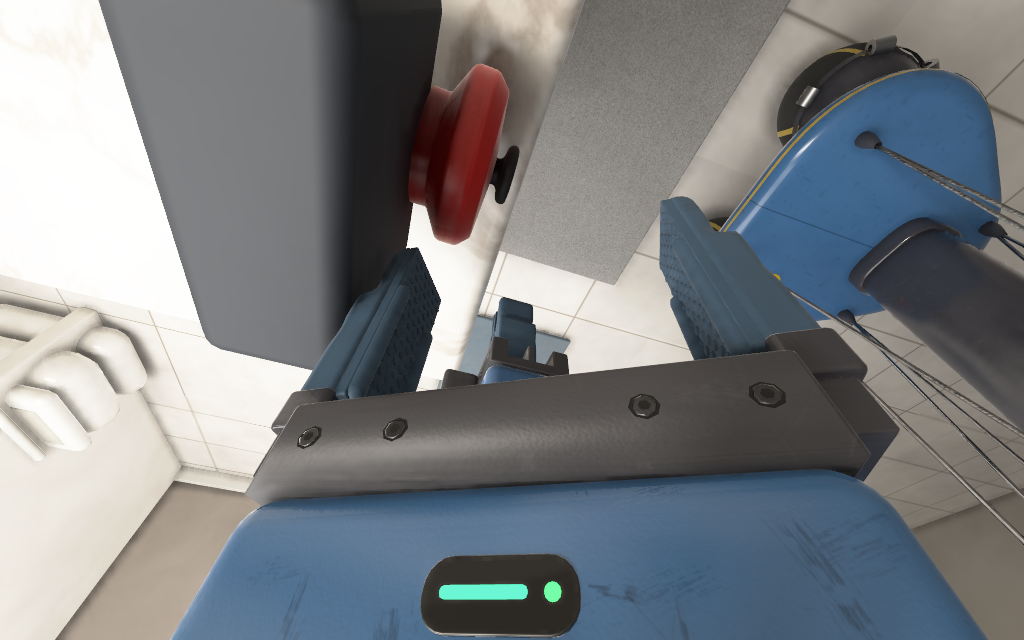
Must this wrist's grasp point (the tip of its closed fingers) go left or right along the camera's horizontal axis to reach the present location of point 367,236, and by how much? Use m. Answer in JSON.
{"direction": "left", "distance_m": 0.058}

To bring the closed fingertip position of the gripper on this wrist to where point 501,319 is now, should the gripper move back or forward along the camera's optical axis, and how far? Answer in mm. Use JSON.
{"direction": "forward", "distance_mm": 133}

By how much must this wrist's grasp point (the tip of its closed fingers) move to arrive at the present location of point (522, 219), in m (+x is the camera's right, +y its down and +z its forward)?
(0.019, -0.261, 0.924)

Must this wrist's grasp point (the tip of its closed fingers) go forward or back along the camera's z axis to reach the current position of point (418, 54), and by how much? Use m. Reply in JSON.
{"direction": "back", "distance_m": 0.027}

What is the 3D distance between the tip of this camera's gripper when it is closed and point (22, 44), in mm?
297

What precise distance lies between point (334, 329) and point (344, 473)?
2.88 inches

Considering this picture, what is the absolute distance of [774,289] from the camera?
8.6cm

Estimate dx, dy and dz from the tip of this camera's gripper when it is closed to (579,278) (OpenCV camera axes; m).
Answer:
(0.208, -0.109, 1.070)

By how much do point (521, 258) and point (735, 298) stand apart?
3.645ft

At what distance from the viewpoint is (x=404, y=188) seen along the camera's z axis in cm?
15.9

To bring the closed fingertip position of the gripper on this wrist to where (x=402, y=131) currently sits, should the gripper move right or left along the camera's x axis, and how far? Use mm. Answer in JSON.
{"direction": "left", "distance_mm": 49}

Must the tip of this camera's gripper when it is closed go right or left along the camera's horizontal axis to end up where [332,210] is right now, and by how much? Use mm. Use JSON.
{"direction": "left", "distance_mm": 57}

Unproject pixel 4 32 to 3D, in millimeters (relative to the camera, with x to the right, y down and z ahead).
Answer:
(-262, -149, 194)

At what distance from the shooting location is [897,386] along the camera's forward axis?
1.48 meters

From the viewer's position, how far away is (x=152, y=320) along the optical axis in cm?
144.5

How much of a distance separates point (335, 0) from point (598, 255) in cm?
111.7

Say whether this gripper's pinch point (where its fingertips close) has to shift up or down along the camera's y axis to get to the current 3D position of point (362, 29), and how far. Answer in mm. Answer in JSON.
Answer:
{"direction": "up", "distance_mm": 34}

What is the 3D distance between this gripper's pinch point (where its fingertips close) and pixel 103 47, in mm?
257

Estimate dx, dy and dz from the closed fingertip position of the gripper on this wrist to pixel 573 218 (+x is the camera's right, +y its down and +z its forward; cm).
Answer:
(16.3, -26.2, 91.4)

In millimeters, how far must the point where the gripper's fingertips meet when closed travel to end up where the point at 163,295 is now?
334
